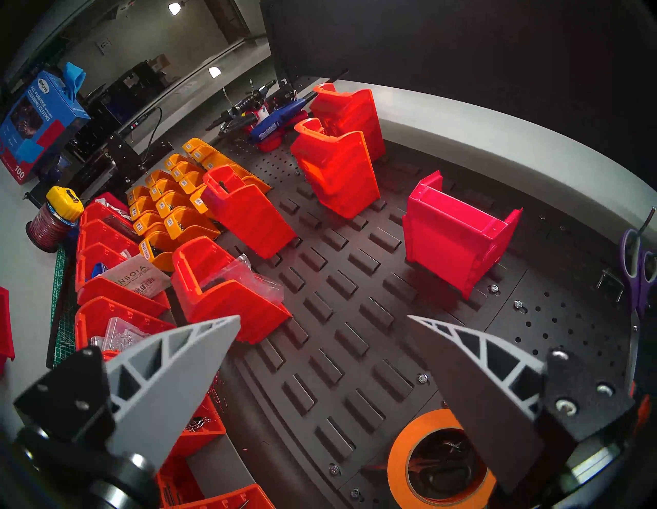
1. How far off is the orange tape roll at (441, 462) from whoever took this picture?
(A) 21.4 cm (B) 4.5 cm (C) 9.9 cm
A
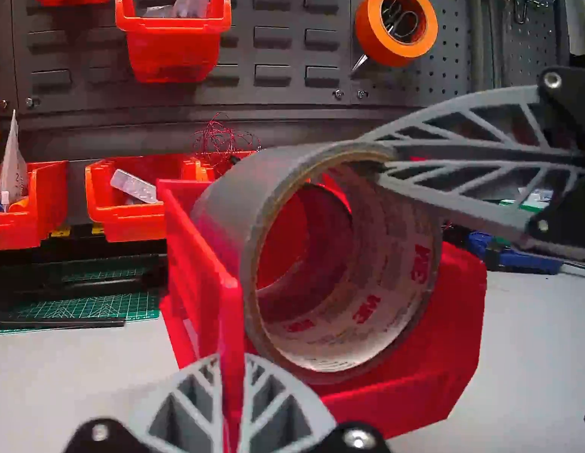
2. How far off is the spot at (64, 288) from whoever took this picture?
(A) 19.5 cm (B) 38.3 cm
B
